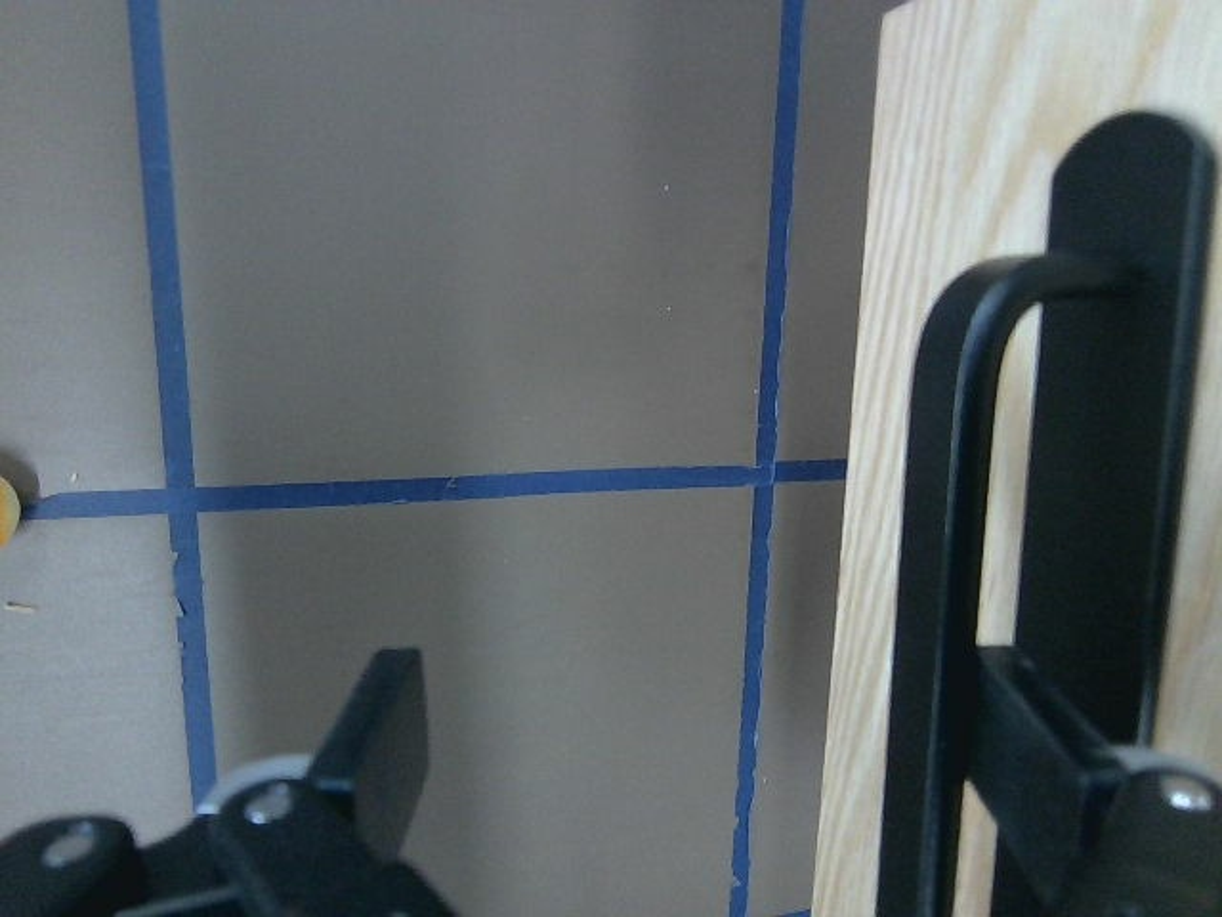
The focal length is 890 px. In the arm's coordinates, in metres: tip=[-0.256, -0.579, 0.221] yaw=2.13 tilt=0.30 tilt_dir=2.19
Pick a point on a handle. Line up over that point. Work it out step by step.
Handle: at (957, 574)
Spot straight below the gripper: (508, 453)
Gap right in the image ≈ 0.030 m
Gap up in the image ≈ 0.025 m, ignoring height (the point only appears below the landing spot because of the viewpoint)
Image right, in the arm's axes = (cos(yaw), sin(yaw)) = (cos(2.13), sin(2.13)) = (-0.531, 0.848)
Image up, in the arm's axes = (-sin(yaw), cos(yaw)) = (-0.848, -0.531)
Move = gap right × image right + gap up × image up = 0.030 × (-0.531, 0.848) + 0.025 × (-0.848, -0.531) = (-0.037, 0.012) m
New position = tip + move = (-0.256, -0.579) + (-0.037, 0.012) = (-0.293, -0.567) m
Length of the move = √((-0.037)² + 0.012²) = 0.039 m
Already lined up (within 0.02 m)? 0.039 ≥ 0.02, so no
